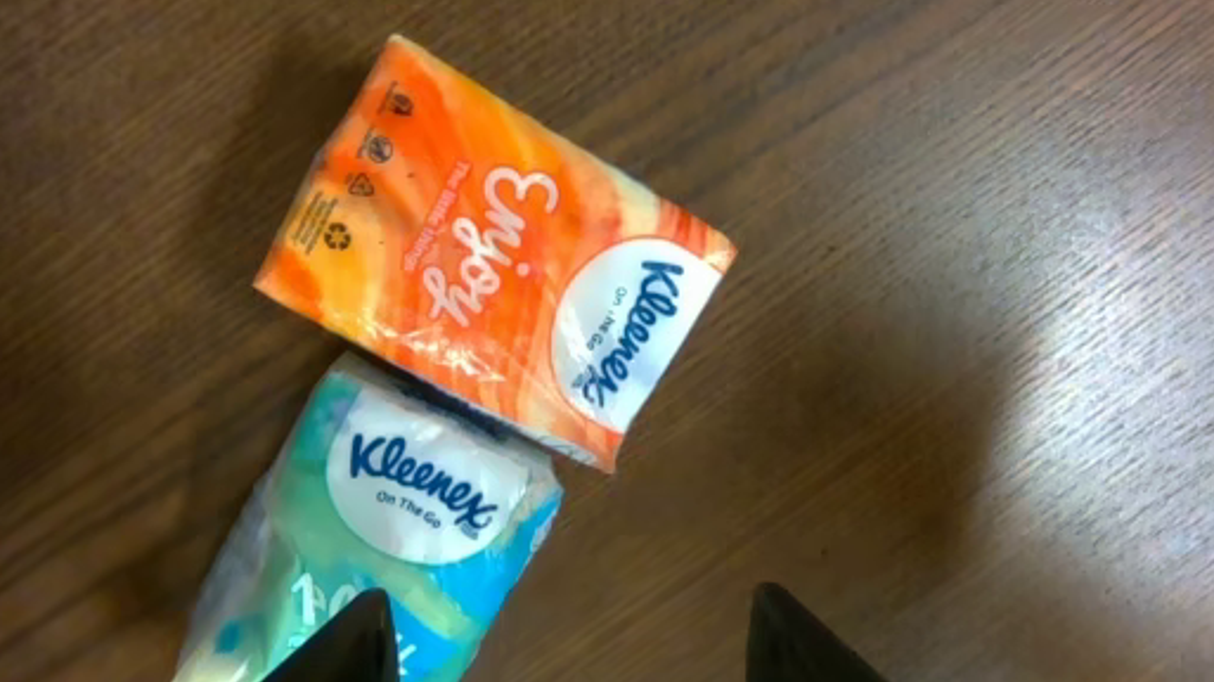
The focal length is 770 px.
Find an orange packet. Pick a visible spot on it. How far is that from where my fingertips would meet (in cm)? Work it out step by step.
Where the fingertips would meet: pixel (570, 629), depth ≈ 9.5 cm
Orange packet: pixel (472, 249), depth ≈ 13.7 cm
Forward = object depth - fingertip depth = 13.7 - 9.5 = 4.2 cm
Right of the fingertips ≈ -1.8 cm
Down from the fingertips ≈ -5.3 cm
Distance = √(forward² + right² + down²) = √(4.2² + (-1.8)² + (-5.3)²) = 7.0 cm
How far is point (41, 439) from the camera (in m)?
0.16
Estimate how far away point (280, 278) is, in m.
0.14
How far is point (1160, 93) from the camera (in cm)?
18.3
